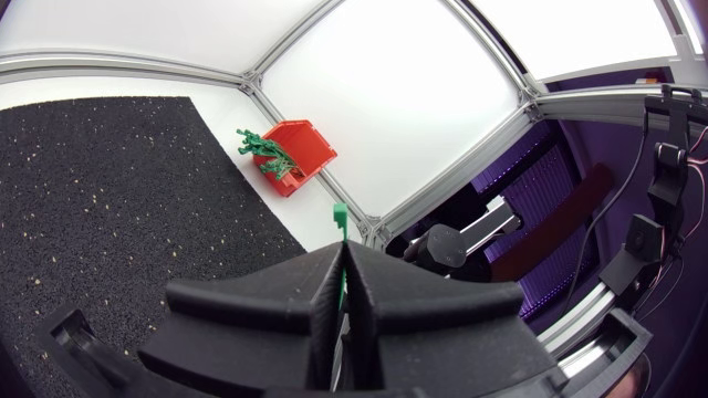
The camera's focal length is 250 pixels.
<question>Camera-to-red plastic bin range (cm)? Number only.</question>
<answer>73.4</answer>
